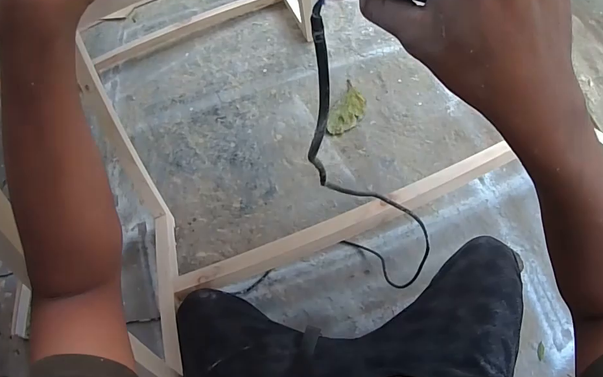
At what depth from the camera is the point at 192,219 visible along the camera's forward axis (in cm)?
106.3

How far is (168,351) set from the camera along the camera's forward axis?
697 mm

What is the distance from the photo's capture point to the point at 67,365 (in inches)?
9.10

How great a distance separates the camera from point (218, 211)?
3.506ft

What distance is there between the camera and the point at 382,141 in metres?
1.106

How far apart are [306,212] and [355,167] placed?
0.181 meters

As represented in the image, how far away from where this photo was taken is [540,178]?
21.0cm

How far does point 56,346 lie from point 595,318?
0.445 meters

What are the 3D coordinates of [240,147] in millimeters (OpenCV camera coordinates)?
(-179, -118, 1149)

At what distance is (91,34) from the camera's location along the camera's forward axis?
147.1 centimetres

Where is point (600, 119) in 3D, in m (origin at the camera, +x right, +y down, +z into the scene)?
(0.998, -0.200, 1.043)

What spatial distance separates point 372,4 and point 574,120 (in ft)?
0.431

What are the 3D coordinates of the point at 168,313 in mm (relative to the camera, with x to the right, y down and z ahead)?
(-273, 264, 768)

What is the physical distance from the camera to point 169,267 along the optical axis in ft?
2.874

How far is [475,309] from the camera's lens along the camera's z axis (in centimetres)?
60.7

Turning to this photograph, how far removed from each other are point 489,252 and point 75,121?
703 mm
